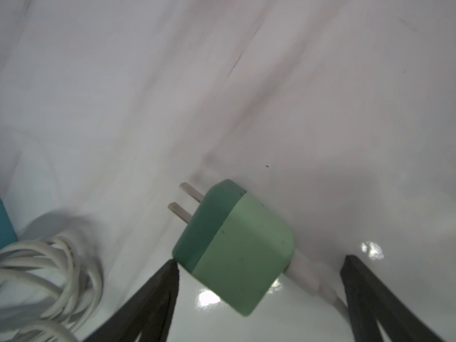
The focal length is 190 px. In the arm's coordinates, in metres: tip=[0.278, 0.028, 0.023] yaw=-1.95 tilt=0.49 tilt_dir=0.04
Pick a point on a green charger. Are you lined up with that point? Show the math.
Green charger: pixel (233, 246)
Where the gripper would land: (256, 273)
Error right in the image ~ -0.006 m
Error up in the image ~ 0.019 m
Image right, in the arm's axes = (cos(yaw), sin(yaw)) = (cos(-1.95), sin(-1.95)) = (-0.370, -0.929)
Image up, in the arm's axes = (-sin(yaw), cos(yaw)) = (0.929, -0.370)
Move = error right * image right + error up * image up = -0.006 * (-0.370, -0.929) + 0.019 * (0.929, -0.370) = (0.020, -0.001) m
Target = tip + move = (0.278, 0.028) + (0.020, -0.001) = (0.298, 0.027) m
Distance to move = sqrt(0.020**2 + (-0.001)**2) = 0.02002 m
Lined up (within 0.02 m)? 0.02002 >= 0.02, so no
